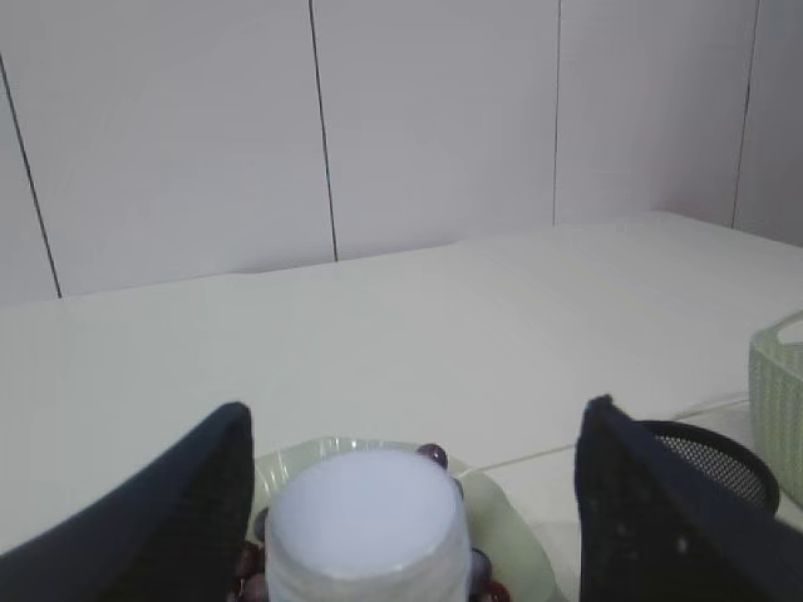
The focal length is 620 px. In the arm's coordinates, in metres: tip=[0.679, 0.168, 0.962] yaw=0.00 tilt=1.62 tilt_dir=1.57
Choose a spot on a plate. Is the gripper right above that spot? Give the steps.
Plate: at (499, 532)
Where the gripper would land: (414, 467)
Error right in the image ≈ 0.042 m
Error up in the image ≈ 0.168 m, after correcting for the viewing angle (in raw pixels, the point is below the landing spot)
Image right, in the arm's axes = (cos(yaw), sin(yaw)) = (cos(0.00), sin(0.00)) = (1.000, 0.000)
Image up, in the arm's axes = (-sin(yaw), cos(yaw)) = (0.000, 1.000)
Move = error right × image right + error up × image up = 0.042 × (1.000, 0.000) + 0.168 × (0.000, 1.000) = (0.042, 0.168) m
New position = tip + move = (0.679, 0.168) + (0.042, 0.168) = (0.721, 0.336) m
Distance to move = √(0.042² + 0.168²) = 0.173 m
Lined up (within 0.02 m)? 0.173 ≥ 0.02, so no
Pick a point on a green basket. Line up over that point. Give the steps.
Green basket: at (776, 363)
Where the gripper would land: (414, 467)
Error right in the image ≈ 0.224 m
Error up in the image ≈ 0.250 m
Image right, in the arm's axes = (cos(yaw), sin(yaw)) = (cos(0.00), sin(0.00)) = (1.000, 0.000)
Image up, in the arm's axes = (-sin(yaw), cos(yaw)) = (0.000, 1.000)
Move = error right × image right + error up × image up = 0.224 × (1.000, 0.000) + 0.250 × (0.000, 1.000) = (0.224, 0.250) m
New position = tip + move = (0.679, 0.168) + (0.224, 0.250) = (0.903, 0.418) m
Distance to move = √(0.224² + 0.250²) = 0.336 m
Lined up to begin with (within 0.02 m)? 0.336 ≥ 0.02, so no
